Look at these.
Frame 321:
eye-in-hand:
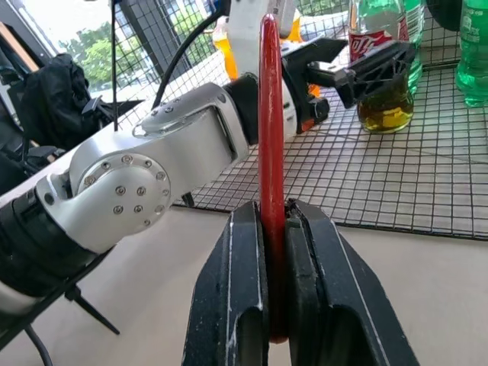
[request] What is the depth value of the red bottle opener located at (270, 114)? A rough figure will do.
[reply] 8 centimeters
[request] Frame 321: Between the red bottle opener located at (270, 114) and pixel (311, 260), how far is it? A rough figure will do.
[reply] 4 centimeters
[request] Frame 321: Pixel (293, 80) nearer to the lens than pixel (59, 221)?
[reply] No
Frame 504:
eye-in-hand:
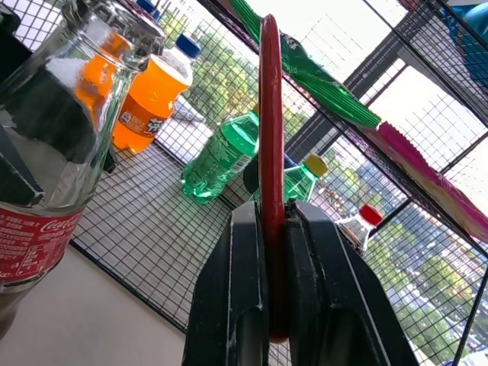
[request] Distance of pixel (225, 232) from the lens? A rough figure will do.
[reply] 8 centimeters
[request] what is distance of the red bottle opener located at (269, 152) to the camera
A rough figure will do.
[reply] 8 centimeters
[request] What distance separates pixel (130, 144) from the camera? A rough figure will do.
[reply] 37 centimeters
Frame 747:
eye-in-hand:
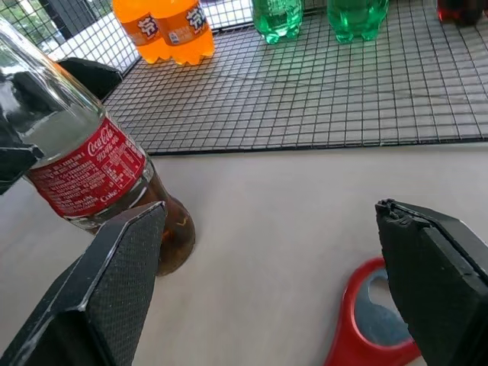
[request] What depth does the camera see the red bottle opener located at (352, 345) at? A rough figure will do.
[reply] 14 centimeters
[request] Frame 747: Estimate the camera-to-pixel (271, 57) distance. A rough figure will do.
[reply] 35 centimeters
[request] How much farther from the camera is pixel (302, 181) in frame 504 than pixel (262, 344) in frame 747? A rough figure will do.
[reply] 22 centimeters
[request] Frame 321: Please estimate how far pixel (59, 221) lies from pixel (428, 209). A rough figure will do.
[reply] 26 centimeters
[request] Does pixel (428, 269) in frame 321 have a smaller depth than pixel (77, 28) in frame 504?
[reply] No
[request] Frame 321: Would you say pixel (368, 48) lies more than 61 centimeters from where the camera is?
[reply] No
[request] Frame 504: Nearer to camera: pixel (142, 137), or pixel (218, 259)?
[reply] Pixel (218, 259)
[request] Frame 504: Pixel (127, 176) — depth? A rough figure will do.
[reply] 34 centimeters
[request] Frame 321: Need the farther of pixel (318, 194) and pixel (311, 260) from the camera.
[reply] Pixel (318, 194)
